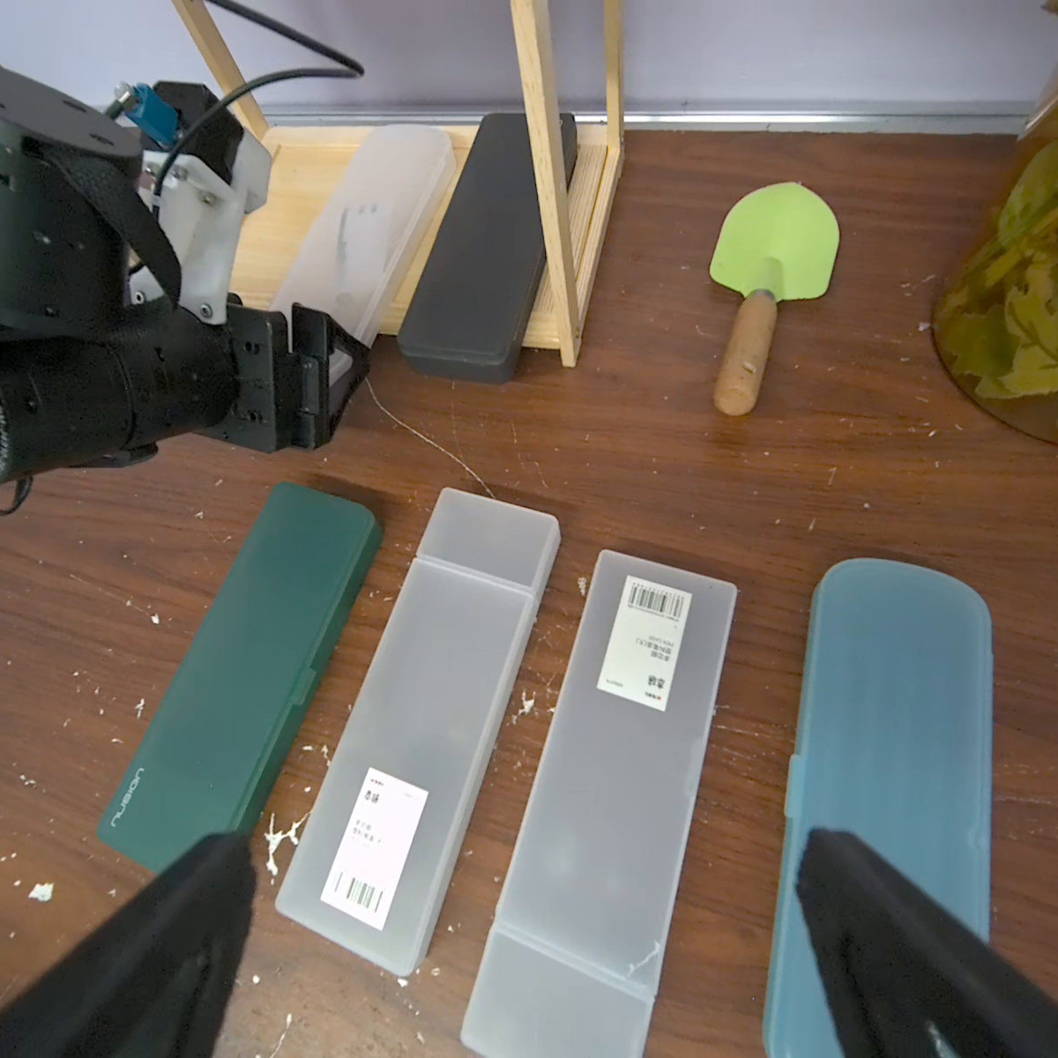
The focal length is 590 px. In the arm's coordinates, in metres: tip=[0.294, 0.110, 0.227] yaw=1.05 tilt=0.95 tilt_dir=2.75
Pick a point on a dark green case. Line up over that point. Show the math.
Dark green case: pixel (244, 678)
Spot straight below the gripper: (582, 864)
Offset right in the picture ≈ -0.181 m
Offset up in the picture ≈ 0.083 m
Picture right, in the arm's axes = (cos(yaw), sin(yaw)) = (cos(1.05), sin(1.05)) = (0.498, 0.867)
Picture up, in the arm's axes = (-sin(yaw), cos(yaw)) = (-0.867, 0.498)
Move = offset right * picture right + offset up * picture up = -0.181 * (0.498, 0.867) + 0.083 * (-0.867, 0.498) = (-0.162, -0.116) m
Goal = tip + move = (0.294, 0.110) + (-0.162, -0.116) = (0.132, -0.006) m
Length of the move = sqrt((-0.162)^2 + (-0.116)^2) = 0.199 m
Already lined up (within 0.02 m)? 0.199 >= 0.02, so no
